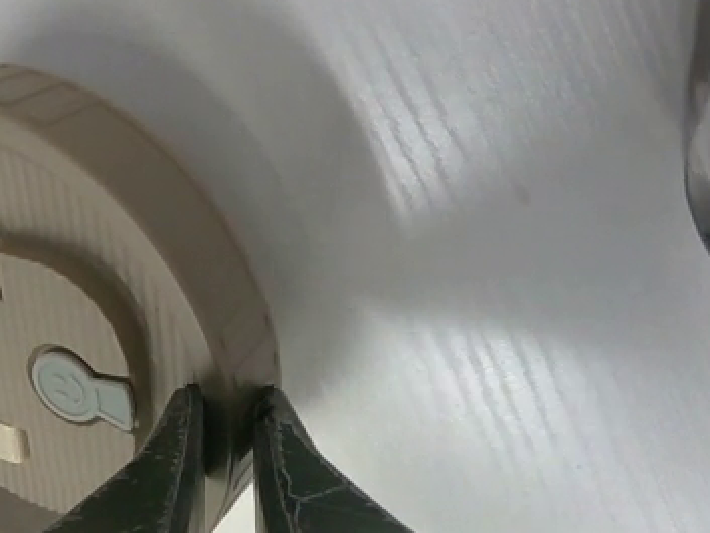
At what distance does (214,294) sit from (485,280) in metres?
0.054

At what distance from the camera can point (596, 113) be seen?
0.137 m

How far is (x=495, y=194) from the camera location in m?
0.148

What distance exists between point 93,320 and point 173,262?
0.024m

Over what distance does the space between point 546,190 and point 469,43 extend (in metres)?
0.029

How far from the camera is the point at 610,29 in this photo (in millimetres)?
131

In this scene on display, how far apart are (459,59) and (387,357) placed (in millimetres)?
63

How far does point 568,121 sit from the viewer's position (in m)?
0.139

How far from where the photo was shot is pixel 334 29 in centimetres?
14.8

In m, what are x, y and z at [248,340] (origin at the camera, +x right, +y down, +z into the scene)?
(-0.019, 0.013, 0.137)

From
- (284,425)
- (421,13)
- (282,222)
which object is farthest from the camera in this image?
(282,222)

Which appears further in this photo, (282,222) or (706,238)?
(282,222)

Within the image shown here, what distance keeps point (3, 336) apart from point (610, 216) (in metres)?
0.115

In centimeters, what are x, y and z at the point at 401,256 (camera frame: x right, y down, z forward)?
(0.9, -0.2, 16.0)

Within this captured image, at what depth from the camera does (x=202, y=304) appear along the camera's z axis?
0.127m

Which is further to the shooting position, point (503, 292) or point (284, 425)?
point (503, 292)

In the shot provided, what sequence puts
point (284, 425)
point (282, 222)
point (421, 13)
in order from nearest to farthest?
point (284, 425) < point (421, 13) < point (282, 222)

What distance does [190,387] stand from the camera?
0.448ft

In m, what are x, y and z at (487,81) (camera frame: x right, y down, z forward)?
(0.022, -0.032, 0.141)

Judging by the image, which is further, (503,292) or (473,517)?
(473,517)

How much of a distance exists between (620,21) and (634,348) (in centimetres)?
5.7

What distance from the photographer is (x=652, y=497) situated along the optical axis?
158mm

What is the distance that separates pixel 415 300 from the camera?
0.532 ft
